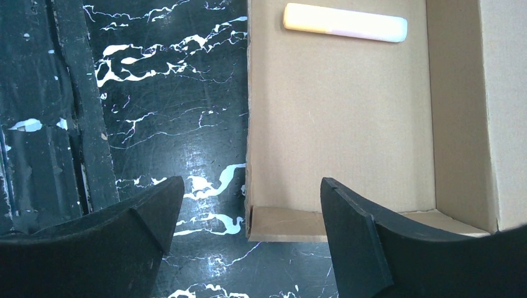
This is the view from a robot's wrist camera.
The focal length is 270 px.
### From the wrist camera view, how far is the box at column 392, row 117 from the fingertips? In millimeters, please.
182 mm

